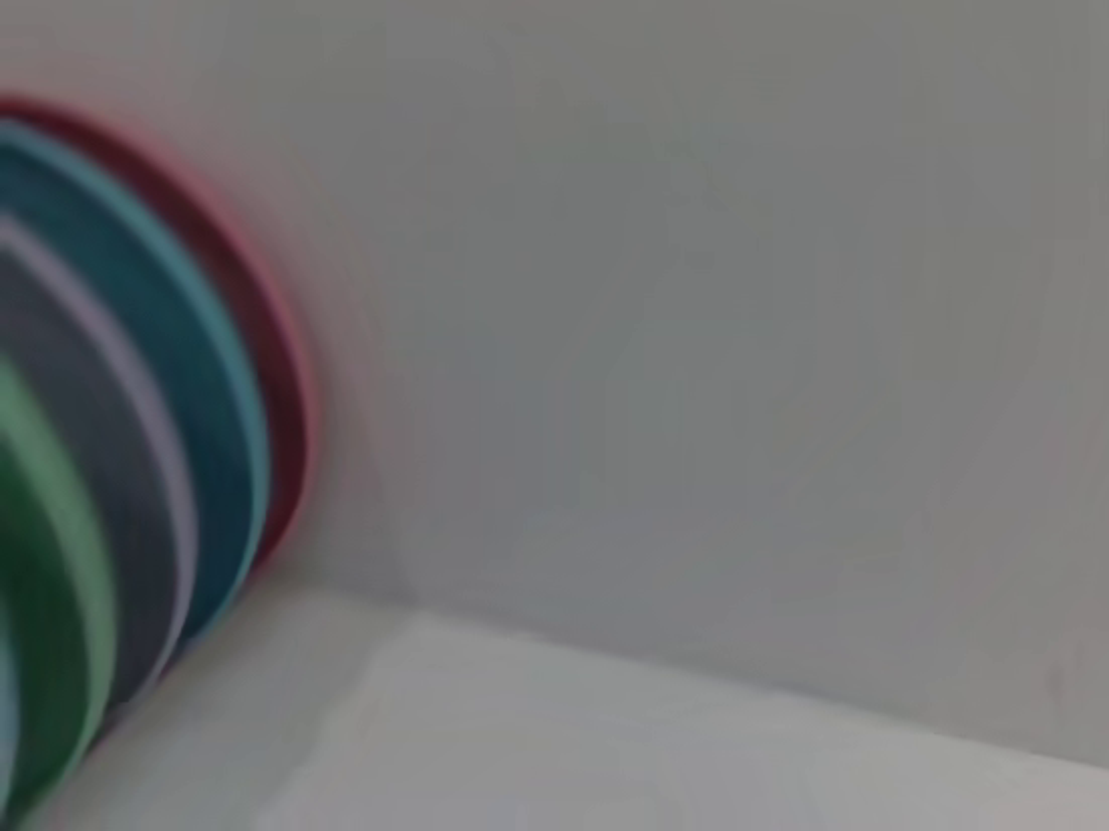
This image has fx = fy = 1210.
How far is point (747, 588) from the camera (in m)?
0.403
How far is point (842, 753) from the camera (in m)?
0.392
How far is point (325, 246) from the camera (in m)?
0.389
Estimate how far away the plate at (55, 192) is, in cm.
35.2
